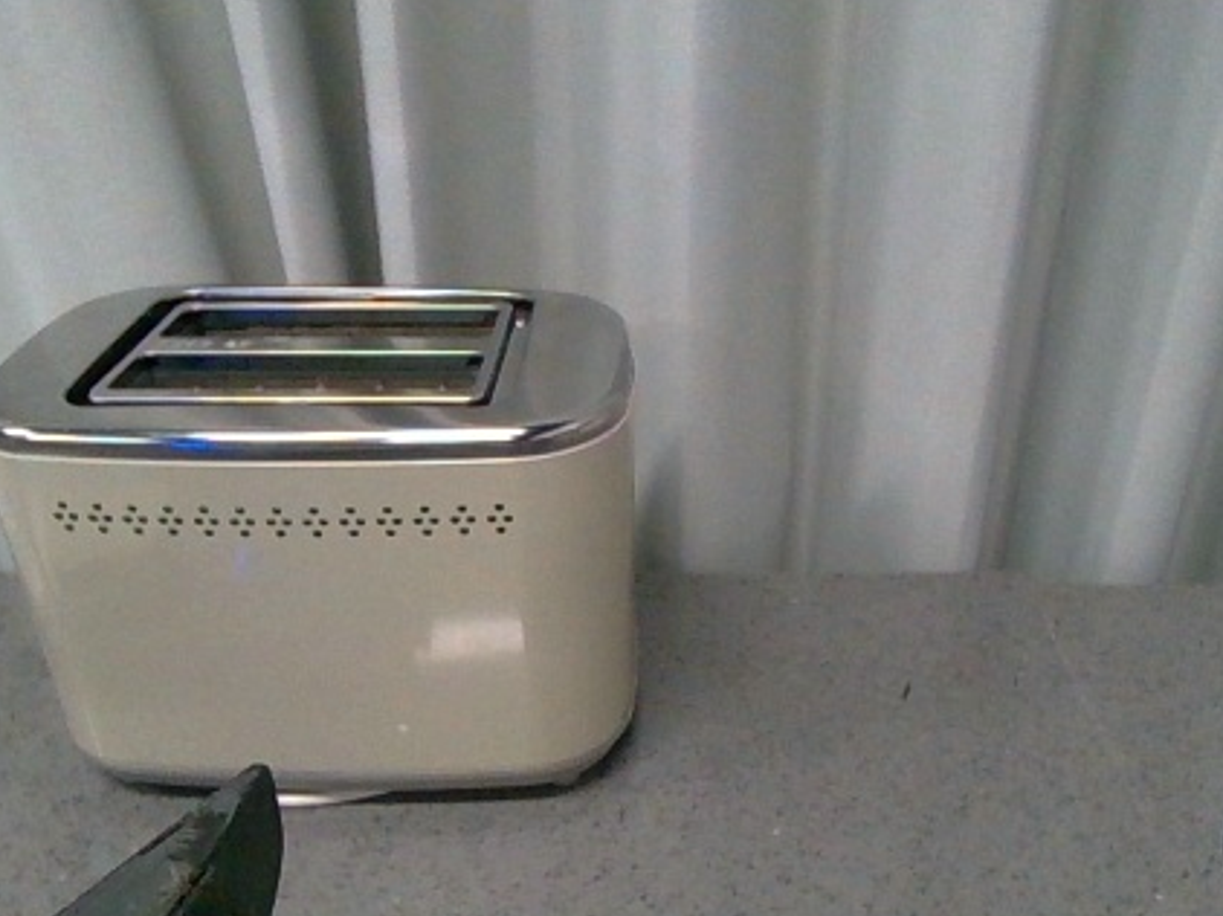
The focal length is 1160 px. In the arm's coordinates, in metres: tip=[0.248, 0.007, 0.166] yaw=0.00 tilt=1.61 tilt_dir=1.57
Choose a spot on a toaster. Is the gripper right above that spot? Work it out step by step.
Toaster: pixel (331, 540)
Going straight down, the gripper lands: below the image
Gap right in the image ≈ -0.122 m
Gap up in the image ≈ 0.292 m
Image right, in the arm's axes = (cos(yaw), sin(yaw)) = (cos(0.00), sin(0.00)) = (1.000, 0.000)
Image up, in the arm's axes = (-sin(yaw), cos(yaw)) = (0.000, 1.000)
Move = gap right · image right + gap up · image up = -0.122 · (1.000, 0.000) + 0.292 · (0.000, 1.000) = (-0.122, 0.292) m
Target = tip + move = (0.248, 0.007) + (-0.122, 0.292) = (0.126, 0.299) m
Length of the move = √((-0.122)² + 0.292²) = 0.316 m
Lined up (within 0.02 m)? 0.316 ≥ 0.02, so no
